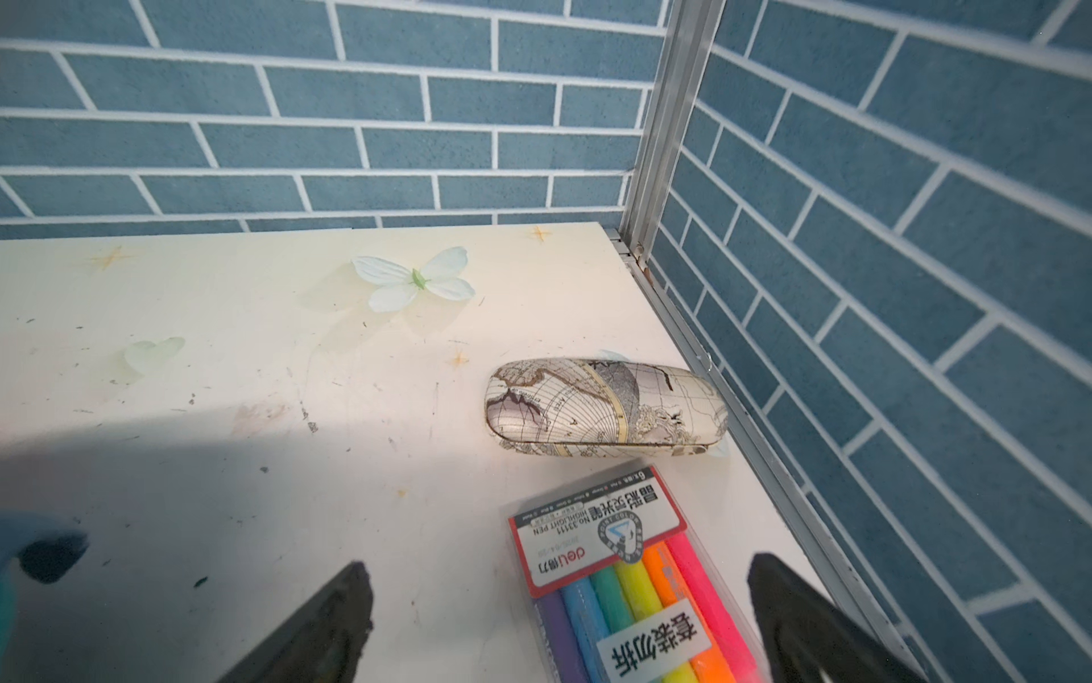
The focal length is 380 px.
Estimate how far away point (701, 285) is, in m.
0.39
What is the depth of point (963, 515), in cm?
20.2
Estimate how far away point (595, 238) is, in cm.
44.4
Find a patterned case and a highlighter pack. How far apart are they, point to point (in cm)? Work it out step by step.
Patterned case: at (563, 406), depth ≈ 22.7 cm
Highlighter pack: at (638, 617), depth ≈ 18.3 cm
Difference across the image ≈ 9.5 cm
Depth difference = 22.7 - 18.3 = 4.4 cm
Straight-line distance = sqrt(difference across the image^2 + depth difference^2) = sqrt(9.5^2 + 4.4^2) = 10.5 cm
